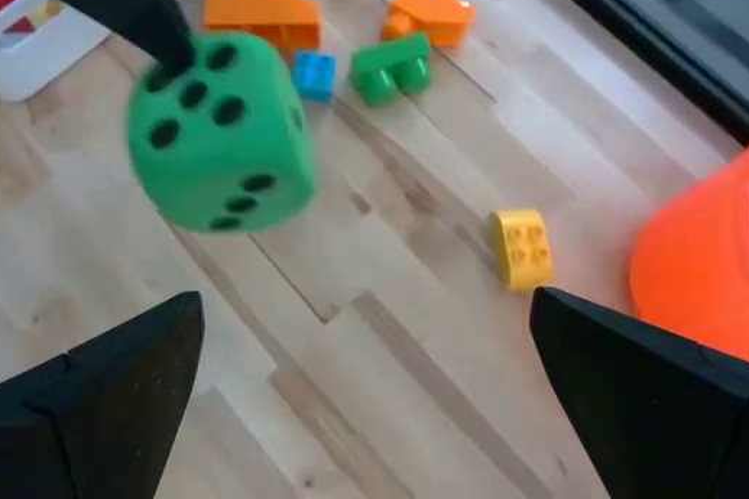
With the camera's rightward direction counted as positive, is the sideways correction the gripper needs to line up with the small yellow block located at (518, 226) negative or positive?
positive
If a gripper meant to grasp the leftmost of the small yellow block located at (518, 226) or the green block located at (389, 67) in the image slipped onto the other one, which did it end up grasping?
the small yellow block
